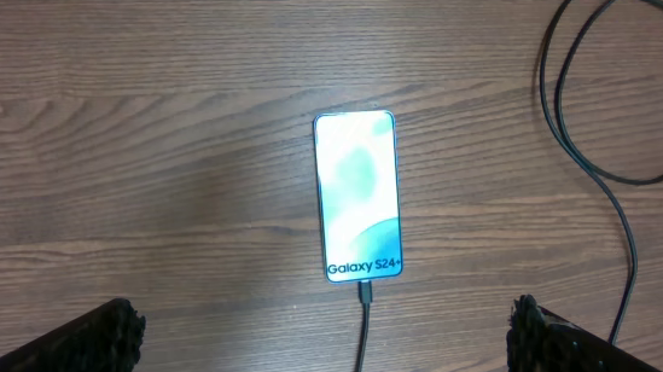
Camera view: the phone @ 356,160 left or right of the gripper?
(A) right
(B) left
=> (A) right
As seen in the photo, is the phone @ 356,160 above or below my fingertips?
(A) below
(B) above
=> (B) above
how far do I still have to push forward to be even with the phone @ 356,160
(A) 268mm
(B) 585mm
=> (A) 268mm
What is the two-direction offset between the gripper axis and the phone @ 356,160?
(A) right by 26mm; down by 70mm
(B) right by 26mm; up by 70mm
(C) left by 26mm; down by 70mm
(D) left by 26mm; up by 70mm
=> (A) right by 26mm; down by 70mm
